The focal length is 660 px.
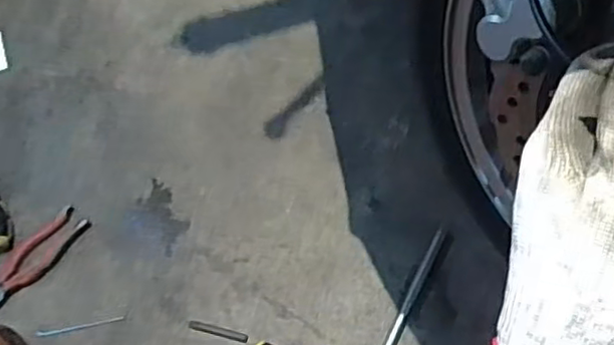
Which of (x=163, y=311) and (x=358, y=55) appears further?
(x=358, y=55)

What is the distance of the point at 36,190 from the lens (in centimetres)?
92.2

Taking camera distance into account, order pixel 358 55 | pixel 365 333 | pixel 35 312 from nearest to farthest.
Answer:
pixel 365 333 < pixel 35 312 < pixel 358 55

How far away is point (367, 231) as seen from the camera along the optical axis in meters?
0.84

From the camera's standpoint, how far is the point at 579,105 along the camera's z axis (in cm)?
25.3

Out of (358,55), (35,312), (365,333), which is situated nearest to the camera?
(365,333)

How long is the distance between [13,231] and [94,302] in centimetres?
15.0

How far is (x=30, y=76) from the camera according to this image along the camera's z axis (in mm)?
1009

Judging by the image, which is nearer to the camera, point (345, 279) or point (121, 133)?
point (345, 279)

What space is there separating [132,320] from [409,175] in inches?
15.21

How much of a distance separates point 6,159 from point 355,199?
0.47 m

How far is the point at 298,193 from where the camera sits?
88.8cm

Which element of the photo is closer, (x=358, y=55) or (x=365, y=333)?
(x=365, y=333)

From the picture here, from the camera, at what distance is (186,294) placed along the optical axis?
848 mm

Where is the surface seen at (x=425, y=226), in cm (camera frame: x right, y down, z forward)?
(15.0, 6.8, 81.1)

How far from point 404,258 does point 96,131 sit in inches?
18.13

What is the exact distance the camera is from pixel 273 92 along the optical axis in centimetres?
93.6

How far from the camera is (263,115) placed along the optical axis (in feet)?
3.05

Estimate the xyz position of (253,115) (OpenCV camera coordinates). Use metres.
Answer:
(-0.070, -0.077, 0.930)

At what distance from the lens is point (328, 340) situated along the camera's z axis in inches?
31.43

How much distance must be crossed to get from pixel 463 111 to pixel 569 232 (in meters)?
0.31

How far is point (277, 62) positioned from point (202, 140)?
15.4 centimetres

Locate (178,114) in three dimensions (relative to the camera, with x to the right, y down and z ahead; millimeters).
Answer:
(-172, -78, 942)
